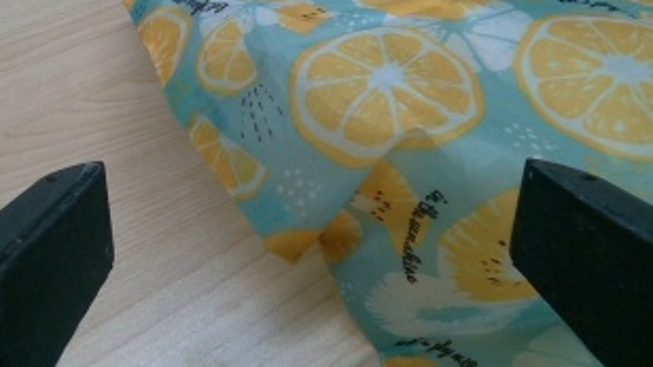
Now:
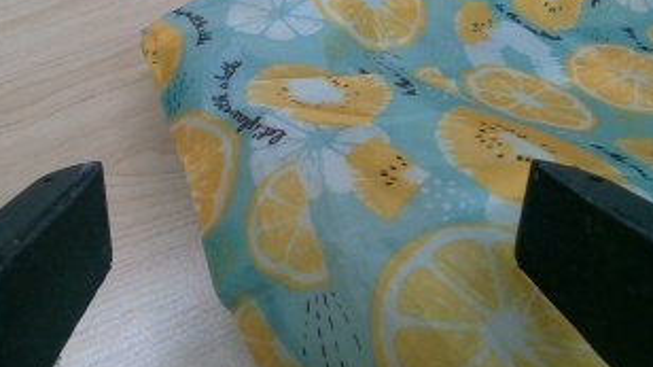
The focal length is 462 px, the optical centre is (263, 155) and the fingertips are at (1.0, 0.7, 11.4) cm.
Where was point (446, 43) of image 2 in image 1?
out of view
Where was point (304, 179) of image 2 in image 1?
[240, 24]
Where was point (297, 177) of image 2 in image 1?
[236, 24]
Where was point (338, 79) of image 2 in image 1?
out of view
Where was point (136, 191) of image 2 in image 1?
[115, 113]
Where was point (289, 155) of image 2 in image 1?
[230, 14]
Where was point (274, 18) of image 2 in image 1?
out of view
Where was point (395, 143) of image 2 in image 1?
[318, 4]
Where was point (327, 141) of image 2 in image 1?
[261, 4]
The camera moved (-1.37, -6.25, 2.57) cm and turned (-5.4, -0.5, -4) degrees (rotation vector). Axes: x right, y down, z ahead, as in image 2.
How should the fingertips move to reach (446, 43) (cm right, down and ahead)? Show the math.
Match in image 1: out of view, so can't triangulate
Estimated depth ~ 20.2 cm
Right of the camera = (x - centre x) * depth / focal length = (446 - 263) * 20.2 / 462 = 8.0 cm
Down from the camera = (y - centre y) * depth / focal length = (43 - 155) * 20.2 / 462 = -4.9 cm
Offset = (right, down, depth) - fingertips = (8.0, -4.9, 20.2) - (1.0, 0.7, 11.4) = (7.0, -5.6, 8.8) cm
Between the fingers? no
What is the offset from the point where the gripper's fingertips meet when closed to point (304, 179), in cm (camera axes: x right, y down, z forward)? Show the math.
Match in image 1: (240, 24)
Lens distortion: small
Without the rotation = (240, 24) rotated by (5.4, 0.5, 4) degrees = (254, -26)
Shift in y = -26 - 179 = -205 px
Pixels from centre = -26 - 155 = -181 px
Depth = (focal length * move down - pixels from centre * move ahead) / shift = (462 * (-6.25) - (-181) * 2.57) / (-205) = (-2887.5 - (-465.17)) / (-205) = -2422.33 / (-205) = 11.8 cm
Right of the camera = (x - centre x) * depth / focal length = (304 - 263) * 11.8 / 462 = 1.0 cm
Down from the camera = (y - centre y) * depth / focal length = (179 - 155) * 11.8 / 462 = 0.6 cm
Offset = (right, down, depth) - fingertips = (1.0, 0.6, 11.8) - (1.0, 0.7, 11.4) = (0.0, -0.1, 0.4) cm
Between the fingers? yes
